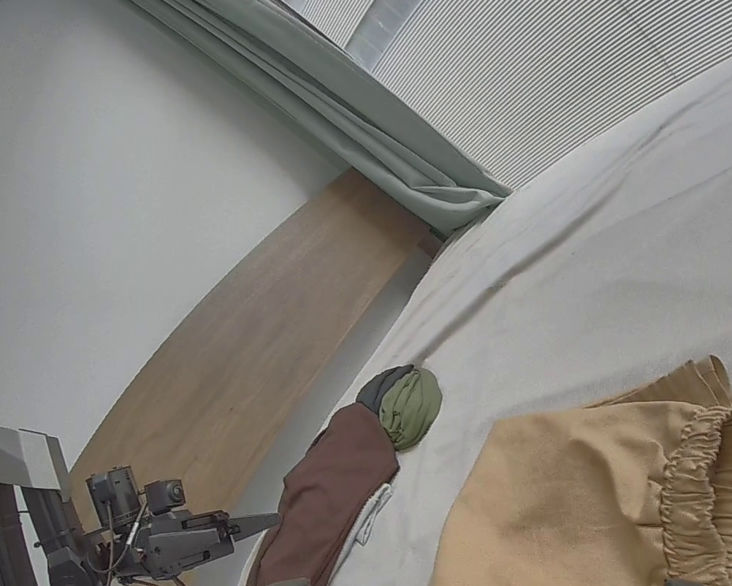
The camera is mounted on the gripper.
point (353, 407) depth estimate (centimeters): 67
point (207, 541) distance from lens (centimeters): 33
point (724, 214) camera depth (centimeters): 27
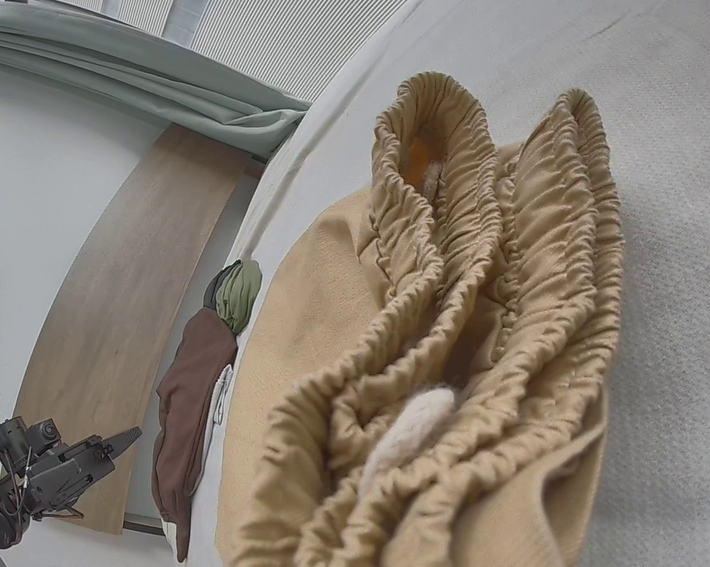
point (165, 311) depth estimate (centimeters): 93
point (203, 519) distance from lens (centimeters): 30
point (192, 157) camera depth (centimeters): 121
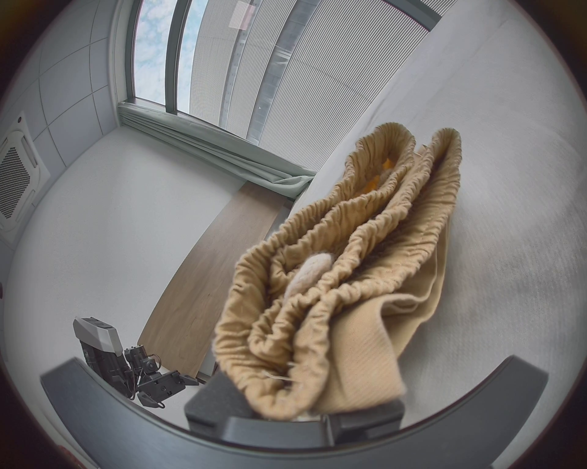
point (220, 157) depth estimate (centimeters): 115
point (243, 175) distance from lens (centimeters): 120
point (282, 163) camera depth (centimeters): 113
